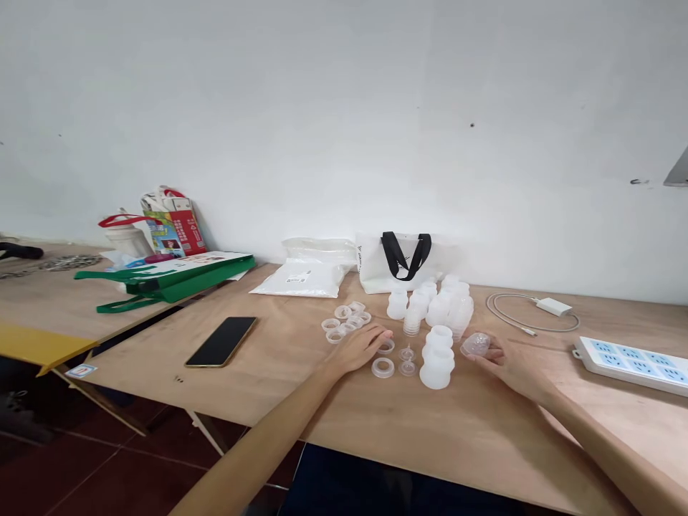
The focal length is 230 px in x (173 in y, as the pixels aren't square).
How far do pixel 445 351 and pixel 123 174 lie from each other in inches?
58.17

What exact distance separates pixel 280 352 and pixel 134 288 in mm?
610

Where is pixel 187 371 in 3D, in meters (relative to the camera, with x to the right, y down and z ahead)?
(-0.302, 0.293, 0.476)

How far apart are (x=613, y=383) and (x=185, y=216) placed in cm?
131.8

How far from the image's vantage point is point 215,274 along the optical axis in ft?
2.654

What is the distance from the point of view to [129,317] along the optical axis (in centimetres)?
66.4

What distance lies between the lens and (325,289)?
67.6cm

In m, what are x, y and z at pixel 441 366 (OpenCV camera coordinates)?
(0.165, 0.242, 0.366)

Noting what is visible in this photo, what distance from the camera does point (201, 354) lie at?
0.506 meters

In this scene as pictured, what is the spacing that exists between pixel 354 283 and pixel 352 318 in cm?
23.6

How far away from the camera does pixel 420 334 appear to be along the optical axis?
52.1 centimetres

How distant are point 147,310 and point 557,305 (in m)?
1.137

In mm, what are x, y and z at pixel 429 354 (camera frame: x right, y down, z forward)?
(147, 219, 374)

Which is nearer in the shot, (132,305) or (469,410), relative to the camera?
(469,410)

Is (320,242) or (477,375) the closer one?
(477,375)

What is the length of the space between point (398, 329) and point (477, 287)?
36.7 cm

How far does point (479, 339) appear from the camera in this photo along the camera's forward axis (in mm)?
413

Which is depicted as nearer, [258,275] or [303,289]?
[303,289]

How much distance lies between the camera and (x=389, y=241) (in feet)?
1.877

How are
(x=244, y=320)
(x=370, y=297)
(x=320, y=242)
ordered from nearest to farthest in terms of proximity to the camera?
1. (x=244, y=320)
2. (x=370, y=297)
3. (x=320, y=242)

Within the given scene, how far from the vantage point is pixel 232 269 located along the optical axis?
0.876m

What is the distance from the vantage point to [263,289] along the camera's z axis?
73.8 centimetres

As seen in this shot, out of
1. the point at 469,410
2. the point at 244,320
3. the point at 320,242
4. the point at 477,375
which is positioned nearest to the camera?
the point at 469,410
